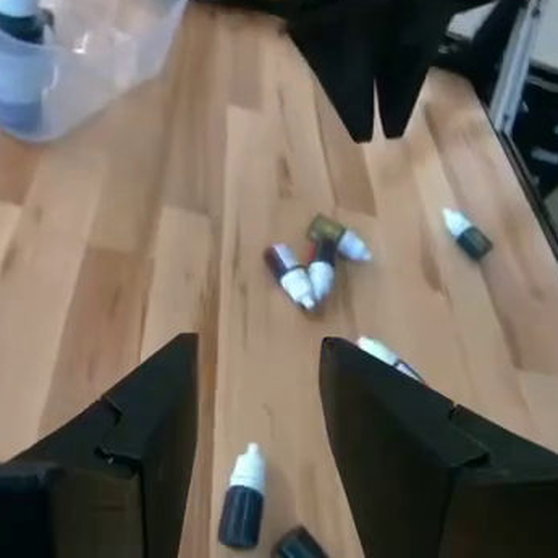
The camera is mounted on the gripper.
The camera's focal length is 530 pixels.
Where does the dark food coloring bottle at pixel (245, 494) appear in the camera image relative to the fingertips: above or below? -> below
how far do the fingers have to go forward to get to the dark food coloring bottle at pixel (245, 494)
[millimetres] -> 103 mm
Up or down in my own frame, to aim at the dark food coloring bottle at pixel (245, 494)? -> down
